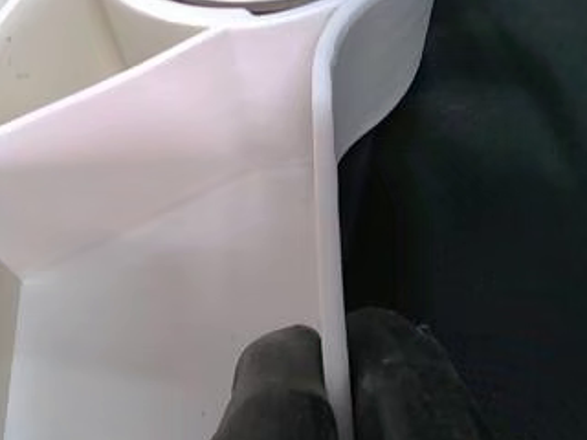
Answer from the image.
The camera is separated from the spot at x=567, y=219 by 5.3 in.
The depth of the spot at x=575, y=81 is 5.7 in.
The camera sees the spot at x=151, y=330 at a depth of 5.5 in.
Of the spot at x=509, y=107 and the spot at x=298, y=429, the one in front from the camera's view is the spot at x=298, y=429.
